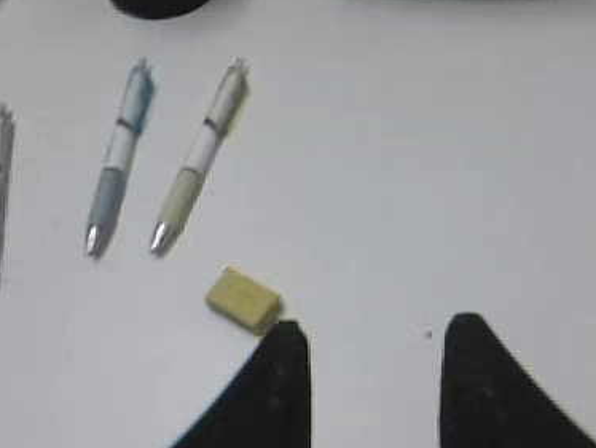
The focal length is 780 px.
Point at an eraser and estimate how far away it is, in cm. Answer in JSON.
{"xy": [244, 302], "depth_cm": 37.6}
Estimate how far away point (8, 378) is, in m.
0.370
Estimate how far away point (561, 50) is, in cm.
48.9
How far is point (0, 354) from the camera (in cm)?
37.7
